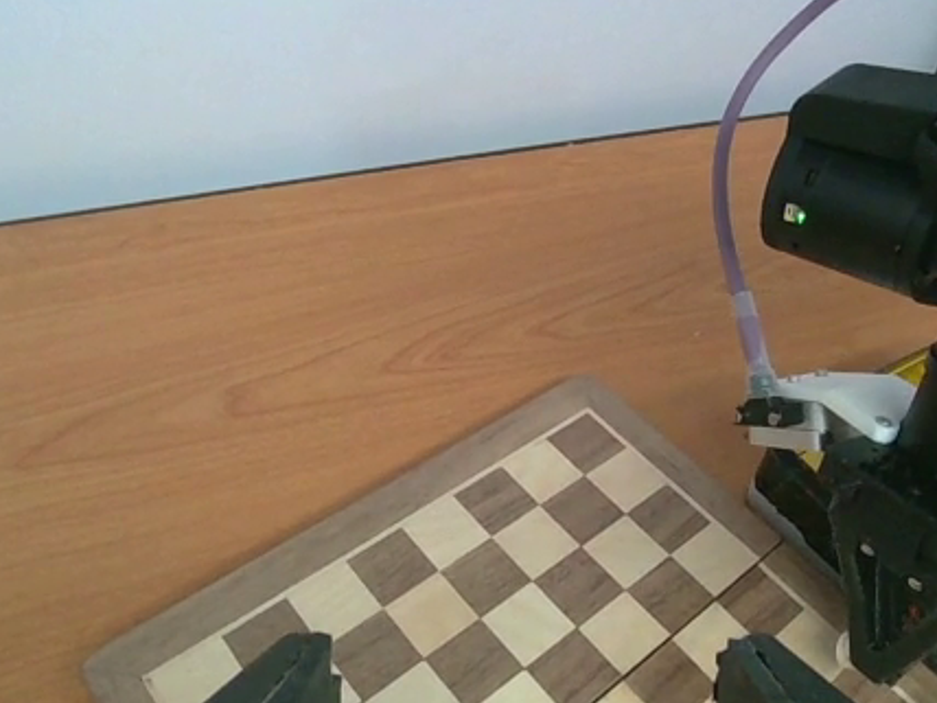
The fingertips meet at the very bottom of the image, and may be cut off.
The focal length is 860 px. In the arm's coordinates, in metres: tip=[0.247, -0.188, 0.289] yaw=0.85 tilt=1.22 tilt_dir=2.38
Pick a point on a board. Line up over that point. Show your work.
Board: pixel (533, 603)
Going straight down, the gripper lands: below the image
Gap right in the image ≈ 0.033 m
Gap up in the image ≈ 0.158 m
Image right, in the arm's axes = (cos(yaw), sin(yaw)) = (cos(0.85), sin(0.85)) = (0.660, 0.751)
Image up, in the arm's axes = (-sin(yaw), cos(yaw)) = (-0.751, 0.660)
Move = gap right × image right + gap up × image up = 0.033 × (0.660, 0.751) + 0.158 × (-0.751, 0.660) = (-0.097, 0.129) m
New position = tip + move = (0.247, -0.188) + (-0.097, 0.129) = (0.150, -0.059) m
Distance to move = √((-0.097)² + 0.129²) = 0.161 m
Already lined up (within 0.02 m)? 0.161 ≥ 0.02, so no
